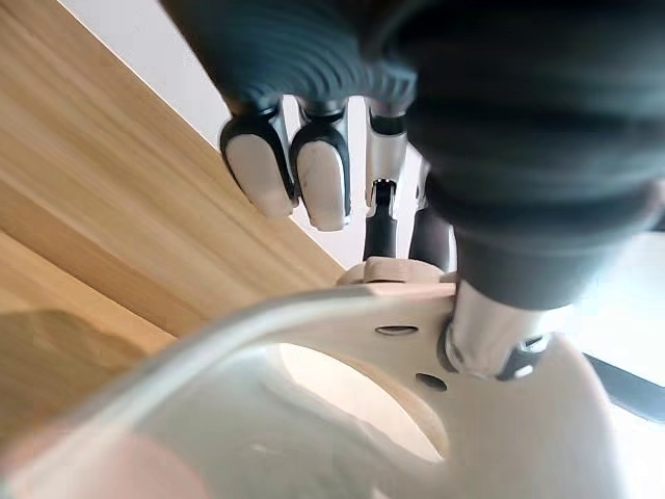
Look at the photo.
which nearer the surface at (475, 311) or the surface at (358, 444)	the surface at (475, 311)
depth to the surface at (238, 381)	13.3 cm
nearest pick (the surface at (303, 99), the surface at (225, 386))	the surface at (303, 99)
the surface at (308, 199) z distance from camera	10.3 cm
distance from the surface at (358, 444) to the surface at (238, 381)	6.7 cm
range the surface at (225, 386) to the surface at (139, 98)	12.0 cm
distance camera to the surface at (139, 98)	12.3 cm
